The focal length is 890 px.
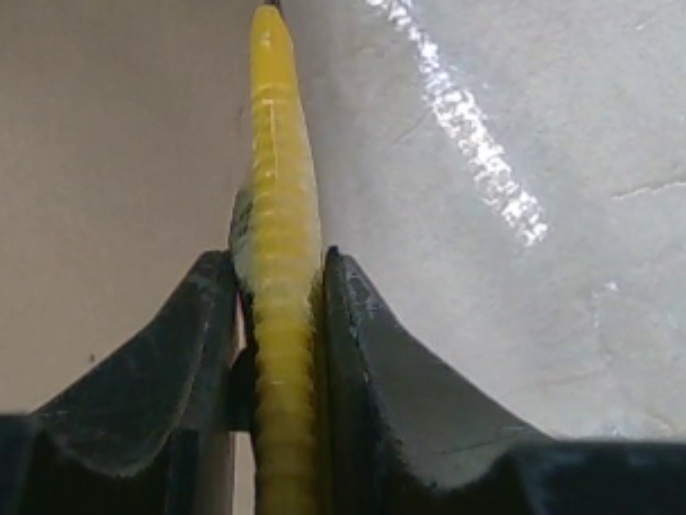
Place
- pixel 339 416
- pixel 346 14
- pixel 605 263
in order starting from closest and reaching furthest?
pixel 339 416, pixel 346 14, pixel 605 263

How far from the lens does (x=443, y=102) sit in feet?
0.799

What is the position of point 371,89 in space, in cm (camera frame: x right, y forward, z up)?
(0.8, 24.1, 4.6)

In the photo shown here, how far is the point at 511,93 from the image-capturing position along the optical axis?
244mm

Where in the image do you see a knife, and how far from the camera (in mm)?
(271, 116), 145 mm

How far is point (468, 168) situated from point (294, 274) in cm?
13.3

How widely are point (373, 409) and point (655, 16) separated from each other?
0.626 ft

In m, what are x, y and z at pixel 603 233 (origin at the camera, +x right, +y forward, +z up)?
(0.074, 0.259, 0.007)

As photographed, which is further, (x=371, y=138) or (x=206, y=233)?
(x=371, y=138)

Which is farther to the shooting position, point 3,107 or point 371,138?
point 371,138

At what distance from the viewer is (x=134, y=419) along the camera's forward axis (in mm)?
81

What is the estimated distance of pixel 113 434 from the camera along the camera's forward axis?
0.076 metres

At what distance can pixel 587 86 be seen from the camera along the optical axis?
244 millimetres

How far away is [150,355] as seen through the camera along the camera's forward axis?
9.8 centimetres

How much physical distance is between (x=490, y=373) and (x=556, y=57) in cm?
9.5

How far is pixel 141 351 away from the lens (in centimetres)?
9.9

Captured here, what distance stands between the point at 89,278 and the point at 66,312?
11 millimetres

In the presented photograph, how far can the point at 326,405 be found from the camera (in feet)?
0.379
